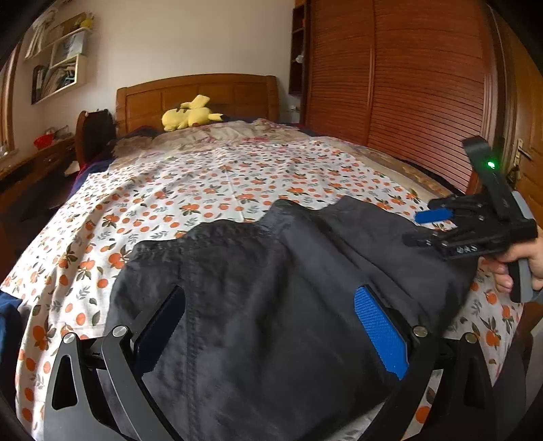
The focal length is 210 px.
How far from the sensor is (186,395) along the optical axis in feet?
0.360

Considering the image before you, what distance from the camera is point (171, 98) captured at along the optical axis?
53.22 inches

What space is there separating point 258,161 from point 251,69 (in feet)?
4.788

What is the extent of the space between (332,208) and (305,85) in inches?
58.94

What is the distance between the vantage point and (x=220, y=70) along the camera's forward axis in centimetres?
145.3

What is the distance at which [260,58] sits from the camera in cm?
151.0

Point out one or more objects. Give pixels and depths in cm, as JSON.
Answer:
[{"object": "orange-print sheet", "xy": [210, 190], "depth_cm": 54.5}, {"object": "yellow plush toy", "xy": [188, 117], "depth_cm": 133.5}, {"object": "wooden wardrobe", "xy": [407, 85], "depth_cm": 67.1}, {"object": "wooden headboard", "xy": [237, 95], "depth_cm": 156.6}]

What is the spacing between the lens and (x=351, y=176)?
66.1 centimetres

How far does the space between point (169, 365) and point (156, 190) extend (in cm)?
50.3

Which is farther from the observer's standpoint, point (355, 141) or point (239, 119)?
point (239, 119)

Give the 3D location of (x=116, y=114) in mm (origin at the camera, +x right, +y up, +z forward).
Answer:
(-1287, 950, 1193)

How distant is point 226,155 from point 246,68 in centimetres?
137.6

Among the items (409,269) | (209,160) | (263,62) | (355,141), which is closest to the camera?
(409,269)

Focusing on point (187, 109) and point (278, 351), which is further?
point (187, 109)

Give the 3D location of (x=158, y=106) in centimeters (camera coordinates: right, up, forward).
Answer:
(-92.4, 100.3, 133.0)

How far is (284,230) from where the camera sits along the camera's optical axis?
0.306 metres

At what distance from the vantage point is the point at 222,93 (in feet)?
4.947

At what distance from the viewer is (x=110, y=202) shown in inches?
17.15
